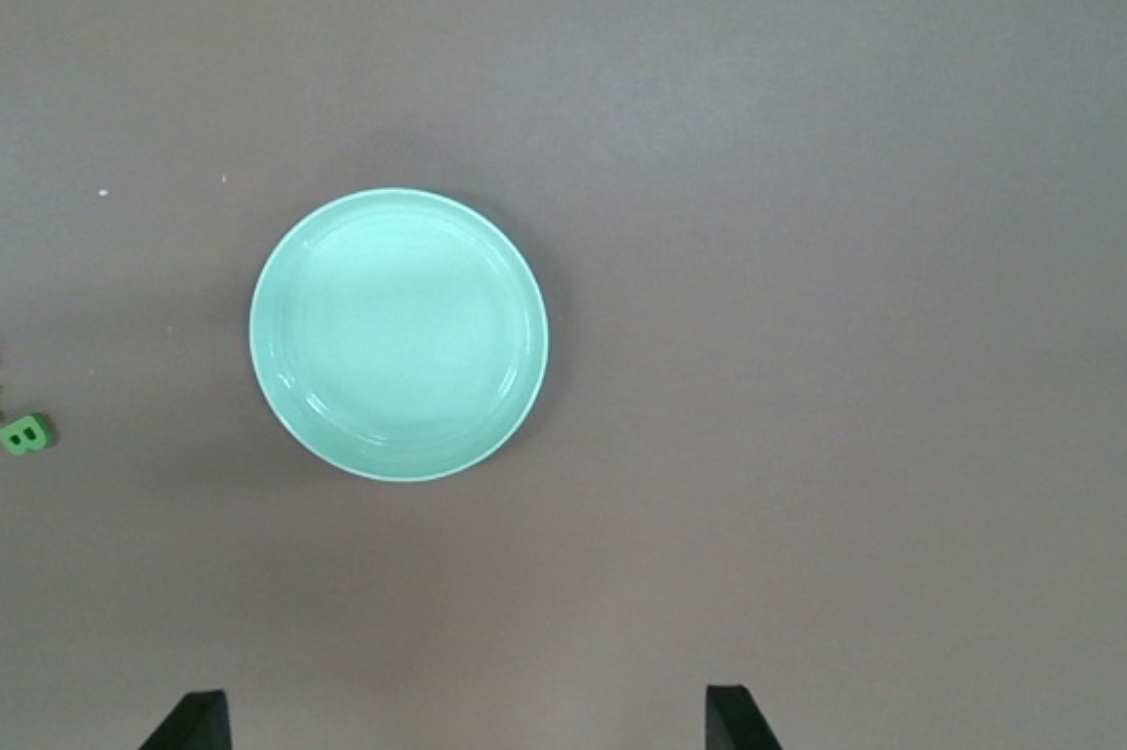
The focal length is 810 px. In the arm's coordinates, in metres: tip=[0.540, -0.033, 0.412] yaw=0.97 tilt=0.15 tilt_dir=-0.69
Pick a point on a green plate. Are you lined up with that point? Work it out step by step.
Green plate: pixel (398, 332)
Spot straight below the gripper: (506, 343)
Gap right in the image: about -0.075 m
Gap up in the image: about 0.008 m
Image right, in the arm's axes = (cos(yaw), sin(yaw)) = (cos(0.97), sin(0.97)) = (0.565, 0.825)
Image up, in the arm's axes = (-sin(yaw), cos(yaw)) = (-0.825, 0.565)
Move = gap right * image right + gap up * image up = -0.075 * (0.565, 0.825) + 0.008 * (-0.825, 0.565) = (-0.049, -0.057) m
New position = tip + move = (0.540, -0.033) + (-0.049, -0.057) = (0.491, -0.090) m
Distance to move = sqrt((-0.049)^2 + (-0.057)^2) = 0.075 m
Lined up (within 0.02 m)? 0.075 >= 0.02, so no
